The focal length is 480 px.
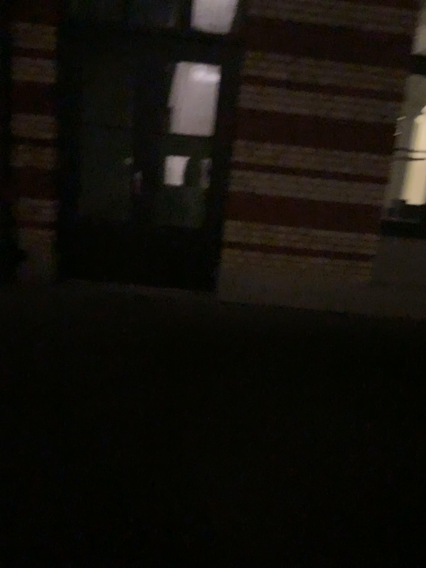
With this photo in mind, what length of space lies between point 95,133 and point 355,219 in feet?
8.89

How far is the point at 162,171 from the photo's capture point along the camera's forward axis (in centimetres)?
481

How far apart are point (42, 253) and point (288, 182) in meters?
2.54

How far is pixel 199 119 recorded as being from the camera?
4711 mm

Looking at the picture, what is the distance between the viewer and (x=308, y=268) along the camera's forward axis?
4.85m

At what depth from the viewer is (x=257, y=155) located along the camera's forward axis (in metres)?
4.57

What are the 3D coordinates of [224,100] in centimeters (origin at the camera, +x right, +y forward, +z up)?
(12, 462, 173)

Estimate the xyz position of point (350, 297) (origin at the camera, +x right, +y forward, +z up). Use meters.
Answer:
(1.43, 4.92, -0.20)

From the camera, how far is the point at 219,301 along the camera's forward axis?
4.84 m

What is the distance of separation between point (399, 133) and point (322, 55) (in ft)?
3.42

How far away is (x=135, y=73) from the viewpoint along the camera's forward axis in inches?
179

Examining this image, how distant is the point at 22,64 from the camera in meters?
4.28

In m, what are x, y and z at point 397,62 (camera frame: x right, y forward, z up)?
(1.71, 4.38, 1.99)

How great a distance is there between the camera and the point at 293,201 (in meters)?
4.68

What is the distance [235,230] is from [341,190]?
1.11 m

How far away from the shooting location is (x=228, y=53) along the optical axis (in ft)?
14.7
